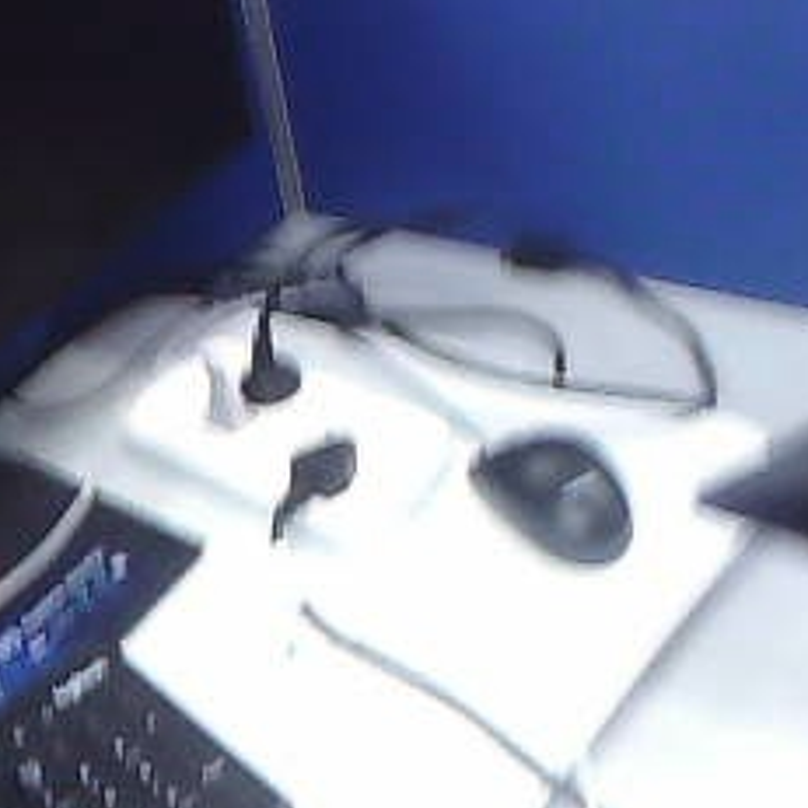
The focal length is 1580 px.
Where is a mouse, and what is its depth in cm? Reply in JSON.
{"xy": [554, 491], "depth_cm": 79.9}
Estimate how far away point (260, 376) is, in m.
0.88
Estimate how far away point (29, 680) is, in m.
0.78
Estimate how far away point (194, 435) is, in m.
0.88
